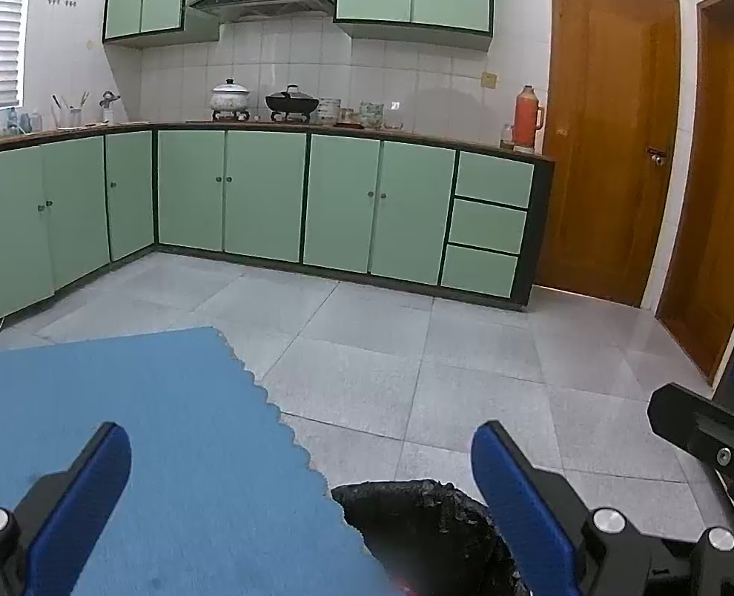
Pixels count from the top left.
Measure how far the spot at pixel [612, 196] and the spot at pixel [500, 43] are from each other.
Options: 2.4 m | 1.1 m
1.1 m

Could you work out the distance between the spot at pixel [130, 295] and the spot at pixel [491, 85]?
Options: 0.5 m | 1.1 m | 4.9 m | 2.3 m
2.3 m

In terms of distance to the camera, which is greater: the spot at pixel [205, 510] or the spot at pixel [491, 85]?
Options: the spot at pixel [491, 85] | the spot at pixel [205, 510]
the spot at pixel [491, 85]

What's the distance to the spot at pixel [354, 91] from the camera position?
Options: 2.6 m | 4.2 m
2.6 m

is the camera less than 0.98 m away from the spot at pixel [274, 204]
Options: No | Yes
No

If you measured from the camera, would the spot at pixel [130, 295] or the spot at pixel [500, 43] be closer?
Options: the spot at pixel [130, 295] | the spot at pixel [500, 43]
the spot at pixel [130, 295]

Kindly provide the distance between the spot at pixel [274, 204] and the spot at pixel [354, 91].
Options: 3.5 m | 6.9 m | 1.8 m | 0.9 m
0.9 m

